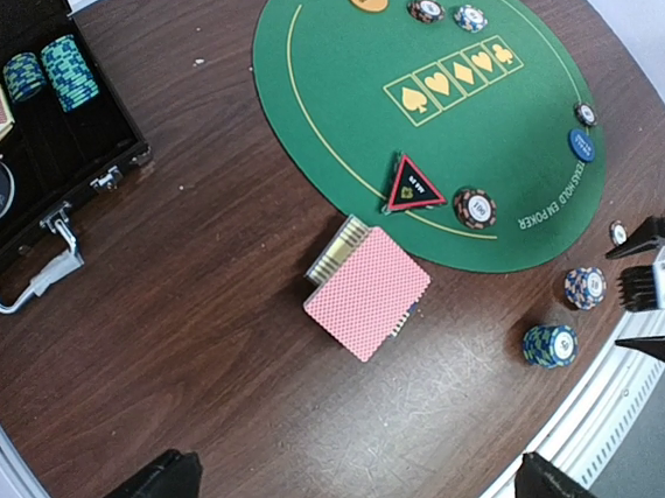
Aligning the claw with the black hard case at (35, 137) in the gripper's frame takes 0.297 meters left and 0.094 meters up.
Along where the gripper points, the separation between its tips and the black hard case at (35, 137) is 0.235 meters.
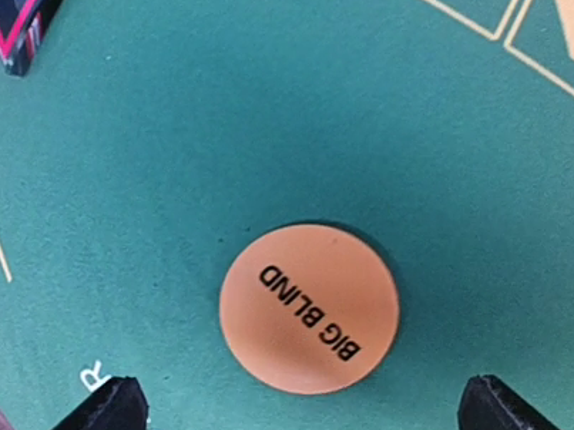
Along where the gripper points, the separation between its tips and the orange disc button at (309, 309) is 0.038 meters.
